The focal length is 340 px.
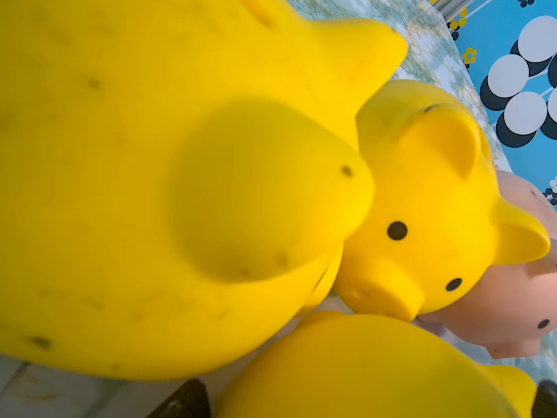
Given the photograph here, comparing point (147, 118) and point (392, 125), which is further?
point (392, 125)

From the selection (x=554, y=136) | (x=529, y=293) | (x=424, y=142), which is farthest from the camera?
(x=554, y=136)

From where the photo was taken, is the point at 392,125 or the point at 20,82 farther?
the point at 392,125

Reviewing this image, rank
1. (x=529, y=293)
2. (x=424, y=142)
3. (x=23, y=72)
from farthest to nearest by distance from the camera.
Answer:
(x=529, y=293), (x=424, y=142), (x=23, y=72)

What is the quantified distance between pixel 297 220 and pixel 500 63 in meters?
0.761

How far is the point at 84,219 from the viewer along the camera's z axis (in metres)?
0.060

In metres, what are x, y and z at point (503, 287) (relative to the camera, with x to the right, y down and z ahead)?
(0.127, 0.042, 0.169)

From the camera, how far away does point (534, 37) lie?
55.4cm

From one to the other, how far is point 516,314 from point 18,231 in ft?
0.694

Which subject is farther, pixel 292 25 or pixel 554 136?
pixel 554 136

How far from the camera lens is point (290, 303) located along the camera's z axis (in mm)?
79

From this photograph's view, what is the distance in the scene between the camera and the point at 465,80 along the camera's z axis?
60.6 cm

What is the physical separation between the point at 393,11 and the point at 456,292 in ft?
1.310

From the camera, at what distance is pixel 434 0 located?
2.199 ft

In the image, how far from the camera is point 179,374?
0.259ft

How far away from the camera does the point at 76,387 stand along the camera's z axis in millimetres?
110

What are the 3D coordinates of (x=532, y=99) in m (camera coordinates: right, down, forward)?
(0.490, -0.201, 0.564)

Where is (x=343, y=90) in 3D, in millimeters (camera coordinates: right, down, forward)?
(16, -26, 79)

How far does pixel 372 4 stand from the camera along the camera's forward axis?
37.2 cm

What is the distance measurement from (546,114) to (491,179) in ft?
2.029

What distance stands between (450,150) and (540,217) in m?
0.103

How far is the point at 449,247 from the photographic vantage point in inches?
4.94

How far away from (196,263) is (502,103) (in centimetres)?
74.9
